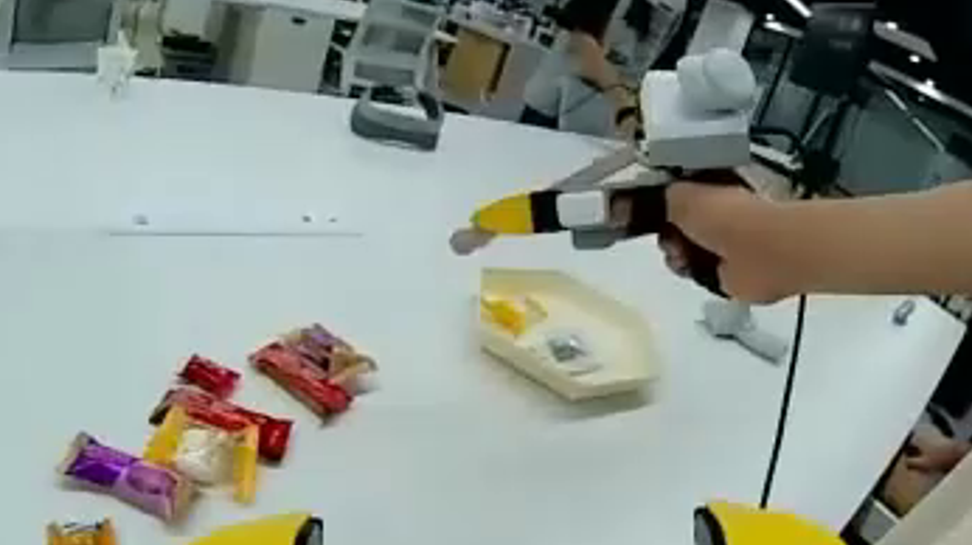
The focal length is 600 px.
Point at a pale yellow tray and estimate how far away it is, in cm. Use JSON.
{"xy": [622, 341], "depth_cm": 63.6}
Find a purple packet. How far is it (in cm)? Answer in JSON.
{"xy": [158, 490], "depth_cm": 27.3}
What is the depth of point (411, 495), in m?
0.364
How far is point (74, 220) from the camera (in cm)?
49.2
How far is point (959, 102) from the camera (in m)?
4.468
